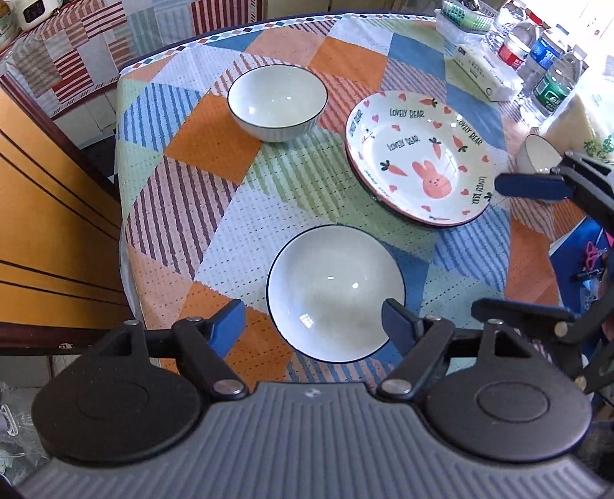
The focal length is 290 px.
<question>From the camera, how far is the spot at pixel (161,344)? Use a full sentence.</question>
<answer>The distance between the lens and the spot at pixel (161,344) is 3.2 in.</answer>
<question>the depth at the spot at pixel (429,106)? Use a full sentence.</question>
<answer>Seen from the camera, the spot at pixel (429,106) lies at a depth of 13.6 in.</answer>
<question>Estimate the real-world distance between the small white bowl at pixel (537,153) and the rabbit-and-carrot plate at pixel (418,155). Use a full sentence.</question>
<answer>distance from the small white bowl at pixel (537,153) to the rabbit-and-carrot plate at pixel (418,155) is roughly 9.9 in</answer>
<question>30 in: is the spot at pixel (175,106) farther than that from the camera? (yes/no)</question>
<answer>No.</answer>
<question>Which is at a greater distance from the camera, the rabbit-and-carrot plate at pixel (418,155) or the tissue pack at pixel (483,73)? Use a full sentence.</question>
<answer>Comparing the tissue pack at pixel (483,73) and the rabbit-and-carrot plate at pixel (418,155), the more distant object is the tissue pack.</answer>
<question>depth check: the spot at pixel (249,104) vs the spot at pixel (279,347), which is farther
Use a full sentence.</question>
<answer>Seen from the camera, of the spot at pixel (249,104) and the spot at pixel (279,347) the further one is the spot at pixel (249,104).</answer>
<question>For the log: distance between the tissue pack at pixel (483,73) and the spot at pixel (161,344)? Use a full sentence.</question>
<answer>A straight line from the tissue pack at pixel (483,73) to the spot at pixel (161,344) would be 24.7 in long.</answer>
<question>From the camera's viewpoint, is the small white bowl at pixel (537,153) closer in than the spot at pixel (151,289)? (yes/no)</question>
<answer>No.</answer>
